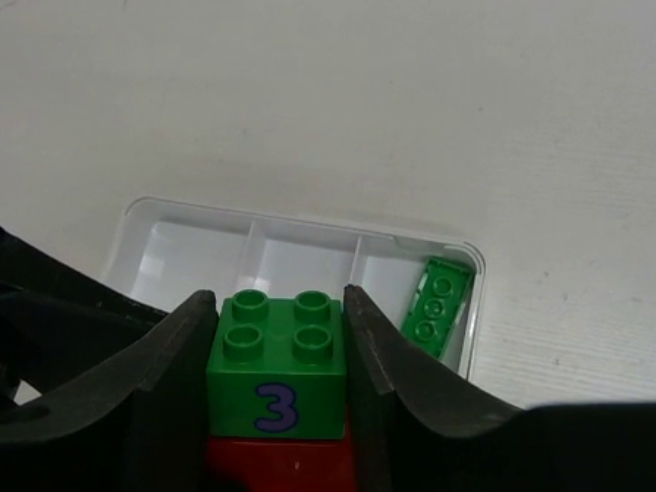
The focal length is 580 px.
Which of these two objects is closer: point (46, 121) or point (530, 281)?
point (530, 281)

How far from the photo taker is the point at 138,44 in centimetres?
54.8

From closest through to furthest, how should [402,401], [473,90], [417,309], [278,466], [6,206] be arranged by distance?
[402,401]
[278,466]
[417,309]
[473,90]
[6,206]

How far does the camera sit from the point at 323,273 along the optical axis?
1.404 feet

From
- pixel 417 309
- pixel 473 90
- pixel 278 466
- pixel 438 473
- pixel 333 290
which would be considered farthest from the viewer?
pixel 473 90

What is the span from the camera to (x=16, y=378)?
17.7cm

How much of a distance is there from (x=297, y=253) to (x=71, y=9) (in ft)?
1.252

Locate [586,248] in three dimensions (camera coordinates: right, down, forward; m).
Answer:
(0.177, 0.002, 0.404)

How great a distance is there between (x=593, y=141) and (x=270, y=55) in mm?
276

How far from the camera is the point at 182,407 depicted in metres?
0.101

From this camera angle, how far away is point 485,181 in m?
0.434

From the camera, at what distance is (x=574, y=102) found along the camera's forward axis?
44.1 cm

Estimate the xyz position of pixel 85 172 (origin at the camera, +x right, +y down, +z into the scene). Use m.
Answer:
(-0.219, -0.066, 0.512)

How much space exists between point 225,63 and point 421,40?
17.6 cm

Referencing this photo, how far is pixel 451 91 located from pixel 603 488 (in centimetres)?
46.0

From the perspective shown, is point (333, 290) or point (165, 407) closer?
point (165, 407)

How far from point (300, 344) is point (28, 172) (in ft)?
1.618

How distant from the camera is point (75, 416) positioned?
0.071 metres

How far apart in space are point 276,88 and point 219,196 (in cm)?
10.8

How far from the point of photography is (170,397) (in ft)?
0.302

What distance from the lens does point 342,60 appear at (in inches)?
19.44

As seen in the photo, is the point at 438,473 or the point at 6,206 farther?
the point at 6,206

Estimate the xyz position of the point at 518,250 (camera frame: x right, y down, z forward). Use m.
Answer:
(0.133, 0.003, 0.413)
